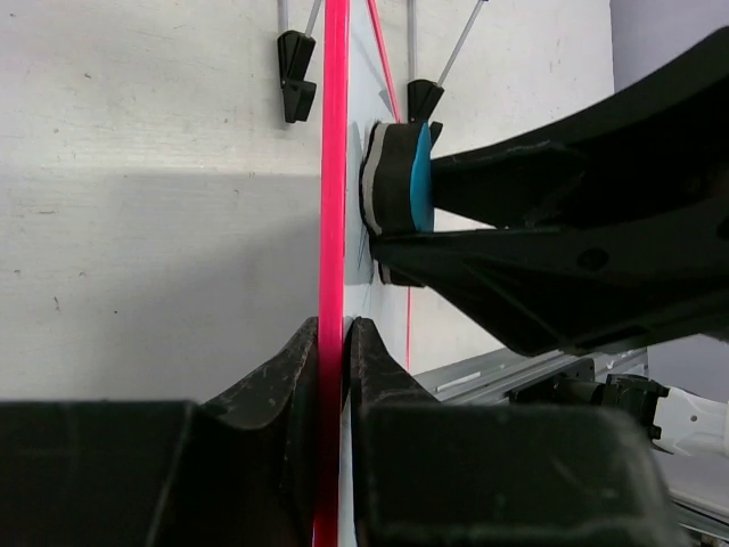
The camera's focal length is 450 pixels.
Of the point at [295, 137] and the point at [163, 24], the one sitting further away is the point at [295, 137].
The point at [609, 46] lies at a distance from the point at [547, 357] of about 0.52 m.
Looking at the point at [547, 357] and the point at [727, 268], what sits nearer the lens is the point at [727, 268].
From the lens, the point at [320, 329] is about 0.12 m away.
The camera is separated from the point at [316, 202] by 0.40 m.
